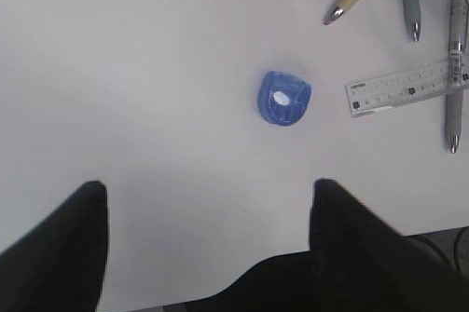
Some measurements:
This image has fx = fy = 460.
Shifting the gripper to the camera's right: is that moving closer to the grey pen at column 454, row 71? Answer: yes
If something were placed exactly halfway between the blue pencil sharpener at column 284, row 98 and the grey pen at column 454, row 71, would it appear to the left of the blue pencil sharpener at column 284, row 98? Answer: no
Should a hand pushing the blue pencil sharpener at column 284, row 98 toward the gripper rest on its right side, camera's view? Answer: yes
